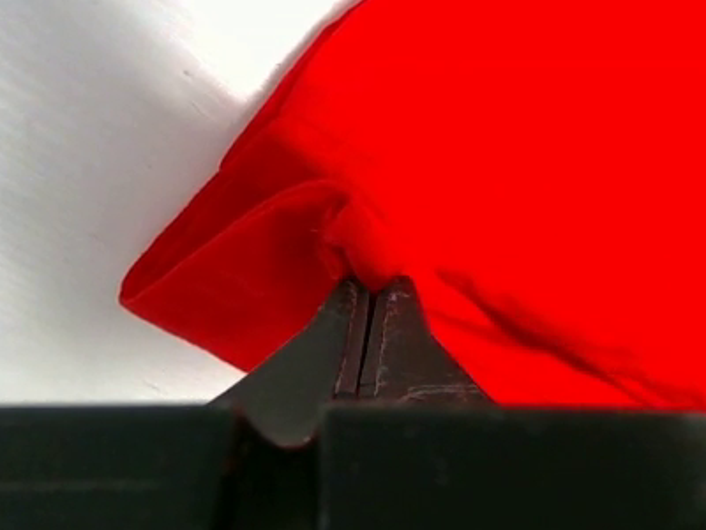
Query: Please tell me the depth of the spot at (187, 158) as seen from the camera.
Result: 17.8 cm, roughly.
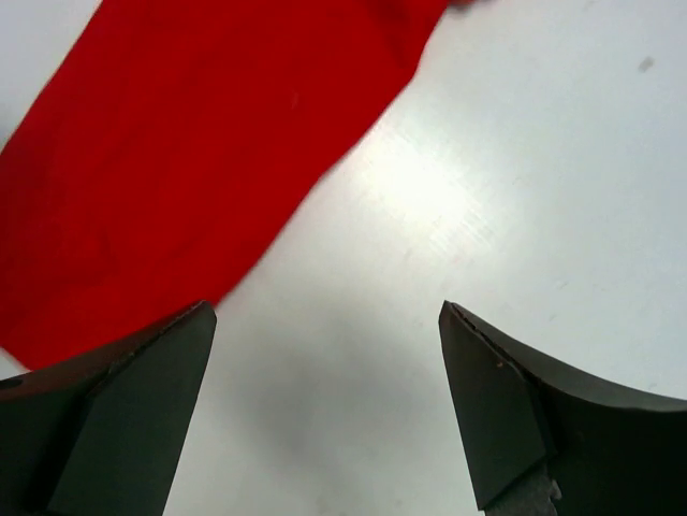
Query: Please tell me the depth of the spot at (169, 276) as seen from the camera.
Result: 29.6 cm, roughly.
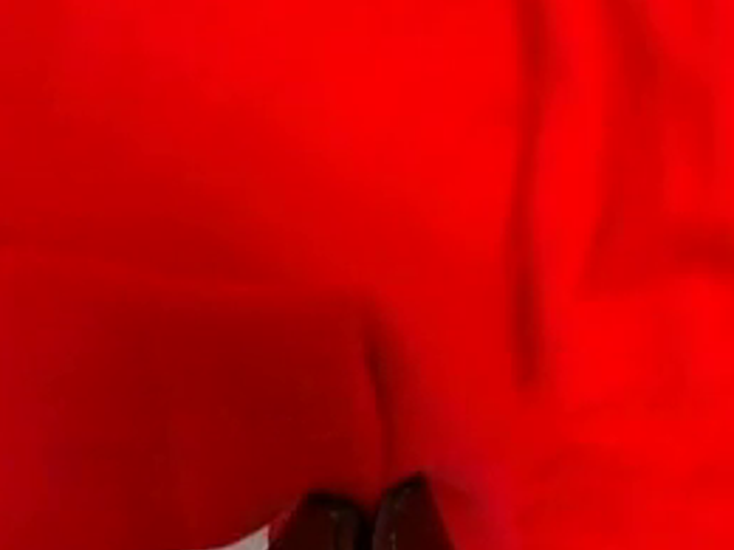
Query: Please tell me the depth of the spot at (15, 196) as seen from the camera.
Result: 23.2 cm, roughly.
